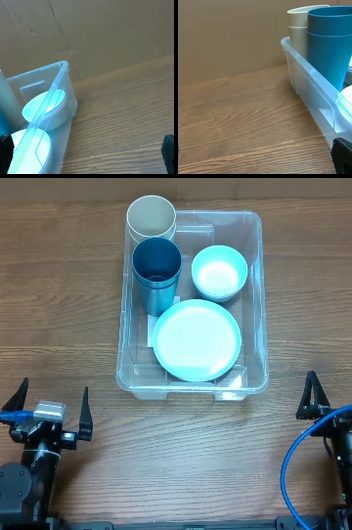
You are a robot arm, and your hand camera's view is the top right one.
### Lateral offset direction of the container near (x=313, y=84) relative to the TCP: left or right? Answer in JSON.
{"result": "right"}

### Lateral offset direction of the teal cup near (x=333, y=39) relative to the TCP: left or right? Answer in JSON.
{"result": "right"}

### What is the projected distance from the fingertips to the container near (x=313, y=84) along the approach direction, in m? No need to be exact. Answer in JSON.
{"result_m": 0.15}

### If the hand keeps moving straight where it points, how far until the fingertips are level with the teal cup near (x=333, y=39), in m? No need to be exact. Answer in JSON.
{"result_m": 0.19}

